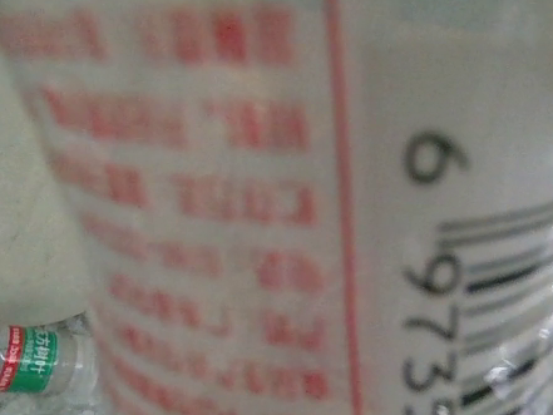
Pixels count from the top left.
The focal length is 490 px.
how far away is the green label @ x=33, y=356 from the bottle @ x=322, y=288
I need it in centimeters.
32.1 cm
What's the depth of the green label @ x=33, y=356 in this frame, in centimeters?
29.8 cm
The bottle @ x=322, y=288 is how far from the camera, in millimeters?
46 mm
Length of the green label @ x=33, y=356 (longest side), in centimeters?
3.9 cm
